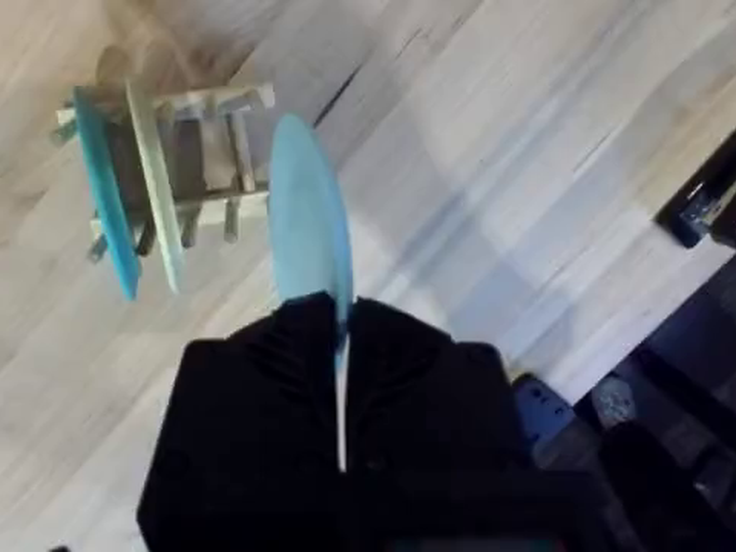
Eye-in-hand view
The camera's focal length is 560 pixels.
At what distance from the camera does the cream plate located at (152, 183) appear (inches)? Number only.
9.4
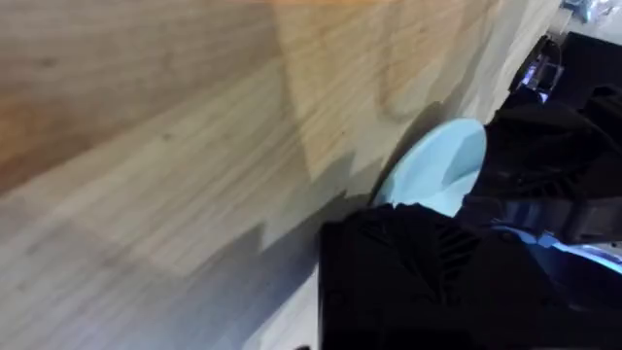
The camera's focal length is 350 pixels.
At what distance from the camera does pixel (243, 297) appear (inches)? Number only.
4.8
